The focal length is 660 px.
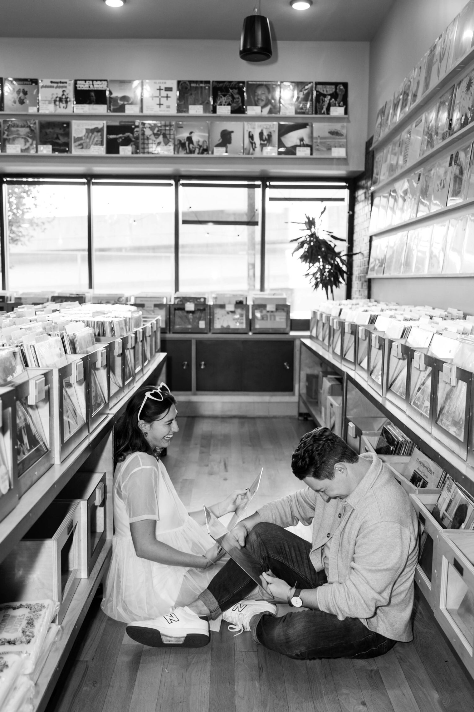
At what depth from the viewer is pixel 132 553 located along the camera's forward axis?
2.42 m

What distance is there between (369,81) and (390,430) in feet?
15.5

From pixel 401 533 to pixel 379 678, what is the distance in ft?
1.78

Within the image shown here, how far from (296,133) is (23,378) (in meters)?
5.79

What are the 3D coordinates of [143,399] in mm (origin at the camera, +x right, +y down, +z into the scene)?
(-354, 164, 2508)

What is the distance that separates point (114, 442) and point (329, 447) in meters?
1.01

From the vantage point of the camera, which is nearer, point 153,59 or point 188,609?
point 188,609

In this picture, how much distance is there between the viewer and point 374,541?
205 cm

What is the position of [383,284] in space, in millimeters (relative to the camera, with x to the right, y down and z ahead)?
(1396, -682, 6317)

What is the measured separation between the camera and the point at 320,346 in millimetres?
5724

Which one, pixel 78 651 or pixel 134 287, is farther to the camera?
pixel 134 287

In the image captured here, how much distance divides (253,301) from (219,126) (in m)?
1.88

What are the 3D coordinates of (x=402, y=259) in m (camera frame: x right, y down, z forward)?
(1.36, -0.79, 5.42)

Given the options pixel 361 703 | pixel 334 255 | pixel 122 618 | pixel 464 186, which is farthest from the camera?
pixel 334 255

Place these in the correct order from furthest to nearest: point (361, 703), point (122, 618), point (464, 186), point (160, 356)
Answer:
point (160, 356) > point (464, 186) > point (122, 618) > point (361, 703)

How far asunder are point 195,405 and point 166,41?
380 centimetres

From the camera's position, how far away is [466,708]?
79.0 inches

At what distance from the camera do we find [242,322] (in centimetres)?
672

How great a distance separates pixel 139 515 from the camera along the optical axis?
234cm

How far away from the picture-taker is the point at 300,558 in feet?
8.26

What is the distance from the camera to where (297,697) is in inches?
81.7

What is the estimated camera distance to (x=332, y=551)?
7.32 ft
